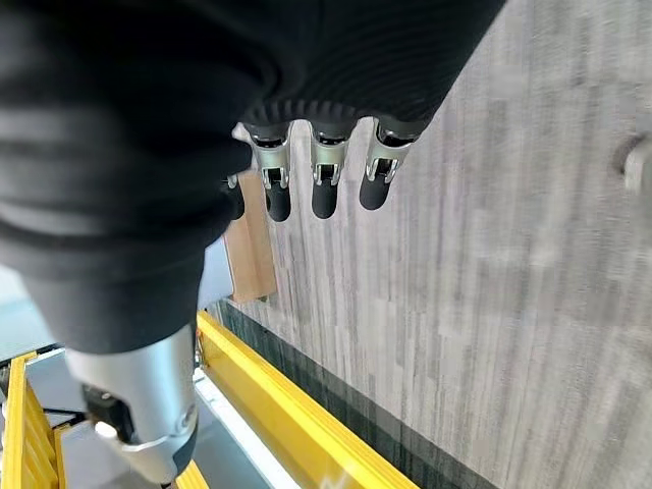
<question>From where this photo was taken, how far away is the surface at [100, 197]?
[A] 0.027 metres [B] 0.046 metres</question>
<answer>[B] 0.046 metres</answer>
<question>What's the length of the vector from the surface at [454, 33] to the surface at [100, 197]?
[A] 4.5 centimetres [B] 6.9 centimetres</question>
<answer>[B] 6.9 centimetres</answer>
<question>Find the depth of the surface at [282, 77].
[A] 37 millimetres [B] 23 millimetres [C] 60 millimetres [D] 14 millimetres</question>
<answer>[C] 60 millimetres</answer>
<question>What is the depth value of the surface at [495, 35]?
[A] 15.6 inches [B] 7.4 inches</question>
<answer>[A] 15.6 inches</answer>
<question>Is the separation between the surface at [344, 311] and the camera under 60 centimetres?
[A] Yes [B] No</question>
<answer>[B] No</answer>
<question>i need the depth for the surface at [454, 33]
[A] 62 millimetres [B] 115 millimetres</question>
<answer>[A] 62 millimetres</answer>
